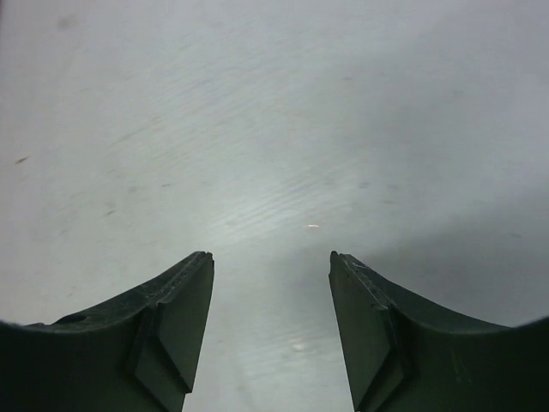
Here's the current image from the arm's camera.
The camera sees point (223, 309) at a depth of 23.2 cm.
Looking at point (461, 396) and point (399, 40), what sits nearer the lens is point (461, 396).
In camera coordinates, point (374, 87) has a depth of 21.1 cm.
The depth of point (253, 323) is 22.6 cm.
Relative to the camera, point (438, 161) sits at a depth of 19.7 cm.
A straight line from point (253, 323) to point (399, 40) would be 20.4 cm long.
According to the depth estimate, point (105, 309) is 8.1 cm from the camera.
